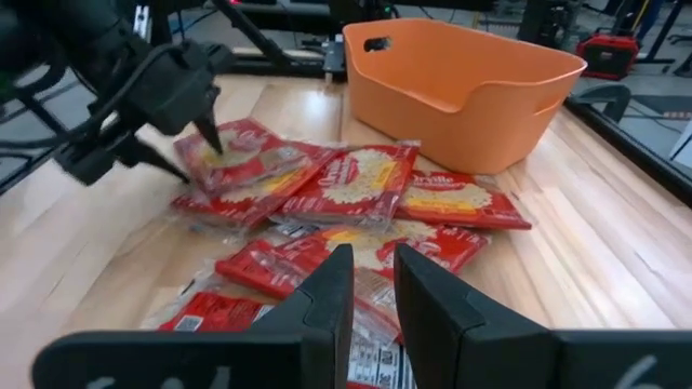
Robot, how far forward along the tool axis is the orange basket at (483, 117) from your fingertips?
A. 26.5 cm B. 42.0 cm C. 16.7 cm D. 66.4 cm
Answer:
A
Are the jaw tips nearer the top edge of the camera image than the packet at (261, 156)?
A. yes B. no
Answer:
B
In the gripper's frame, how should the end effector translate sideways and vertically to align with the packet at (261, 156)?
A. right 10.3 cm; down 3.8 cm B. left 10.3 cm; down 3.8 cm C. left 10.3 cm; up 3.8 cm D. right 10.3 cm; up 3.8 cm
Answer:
B
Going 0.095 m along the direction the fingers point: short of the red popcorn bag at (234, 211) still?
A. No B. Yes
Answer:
B
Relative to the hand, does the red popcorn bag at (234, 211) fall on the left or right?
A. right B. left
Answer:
B
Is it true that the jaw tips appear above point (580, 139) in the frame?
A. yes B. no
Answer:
B
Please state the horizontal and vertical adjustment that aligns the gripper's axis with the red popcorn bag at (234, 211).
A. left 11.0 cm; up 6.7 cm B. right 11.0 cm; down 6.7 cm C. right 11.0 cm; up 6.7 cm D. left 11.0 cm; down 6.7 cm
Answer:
D
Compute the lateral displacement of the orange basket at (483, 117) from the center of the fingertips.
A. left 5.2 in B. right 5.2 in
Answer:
B
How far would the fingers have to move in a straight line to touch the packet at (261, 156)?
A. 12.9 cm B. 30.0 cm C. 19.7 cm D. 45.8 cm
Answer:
B
